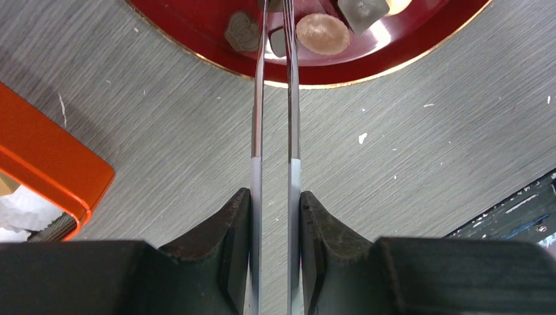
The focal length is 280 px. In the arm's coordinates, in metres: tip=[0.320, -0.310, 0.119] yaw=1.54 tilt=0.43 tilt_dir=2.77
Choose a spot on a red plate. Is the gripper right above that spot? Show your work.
Red plate: at (410, 33)
Where the gripper would land: (256, 127)
Error right in the picture ≈ 0.117 m
Error up in the picture ≈ 0.073 m
Picture right, in the arm's axes = (cos(yaw), sin(yaw)) = (cos(1.54), sin(1.54)) = (0.031, 1.000)
Picture up, in the arm's axes = (-sin(yaw), cos(yaw)) = (-1.000, 0.031)
Move = error right × picture right + error up × picture up = 0.117 × (0.031, 1.000) + 0.073 × (-1.000, 0.031) = (-0.069, 0.119) m
Goal = tip + move = (0.320, -0.310) + (-0.069, 0.119) = (0.251, -0.191) m
Length of the move = √((-0.069)² + 0.119²) = 0.138 m
Lined up (within 0.02 m)? 0.138 ≥ 0.02, so no
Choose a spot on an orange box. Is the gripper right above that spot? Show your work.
Orange box: at (47, 160)
Where the gripper would land: (256, 127)
Error right in the picture ≈ -0.142 m
Error up in the picture ≈ 0.000 m
Picture right, in the arm's axes = (cos(yaw), sin(yaw)) = (cos(1.54), sin(1.54)) = (0.031, 1.000)
Picture up, in the arm's axes = (-sin(yaw), cos(yaw)) = (-1.000, 0.031)
Move = error right × picture right + error up × picture up = -0.142 × (0.031, 1.000) + 0.000 × (-1.000, 0.031) = (-0.004, -0.142) m
Goal = tip + move = (0.320, -0.310) + (-0.004, -0.142) = (0.316, -0.452) m
Length of the move = √((-0.004)² + (-0.142)²) = 0.142 m
Lined up (within 0.02 m)? 0.142 ≥ 0.02, so no
